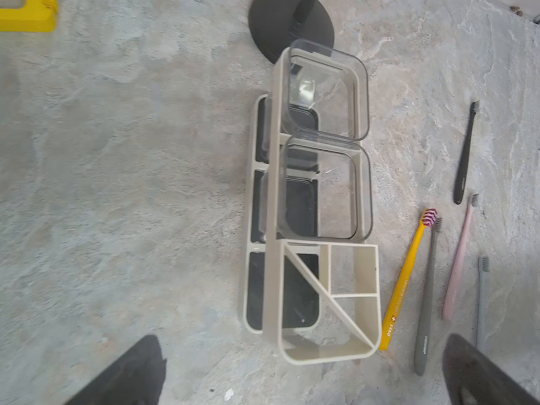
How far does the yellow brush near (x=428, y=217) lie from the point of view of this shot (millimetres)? 383 mm
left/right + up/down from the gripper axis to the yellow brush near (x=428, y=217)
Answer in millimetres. right: 162 mm, then down: 130 mm
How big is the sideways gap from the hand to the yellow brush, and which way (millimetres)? right: 162 mm
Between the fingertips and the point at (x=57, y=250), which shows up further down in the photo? the fingertips
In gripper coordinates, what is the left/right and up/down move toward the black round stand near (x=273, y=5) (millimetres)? left: 36 mm, then up: 100 mm
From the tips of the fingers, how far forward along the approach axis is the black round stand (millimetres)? 338 mm
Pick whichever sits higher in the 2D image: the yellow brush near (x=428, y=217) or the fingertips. the yellow brush near (x=428, y=217)
